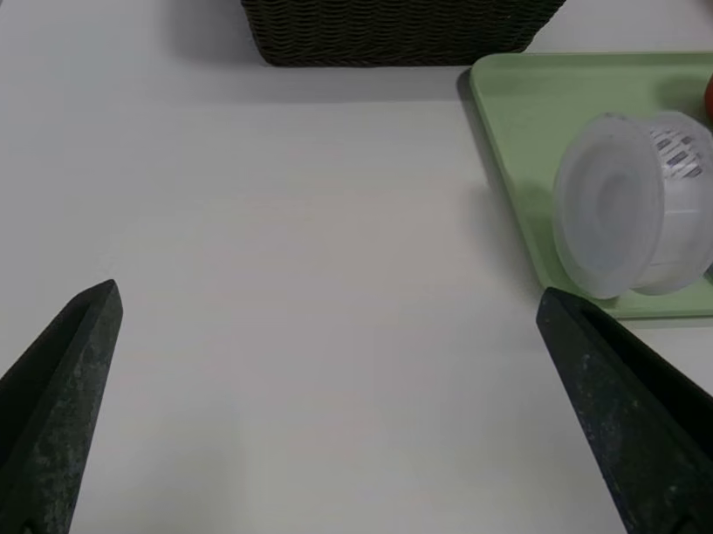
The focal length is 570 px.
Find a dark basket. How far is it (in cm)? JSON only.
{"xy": [308, 31], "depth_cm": 44.7}
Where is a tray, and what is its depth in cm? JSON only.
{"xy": [541, 92], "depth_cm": 46.5}
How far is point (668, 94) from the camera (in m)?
0.47
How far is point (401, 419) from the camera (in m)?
0.31
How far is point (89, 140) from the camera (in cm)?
43.2
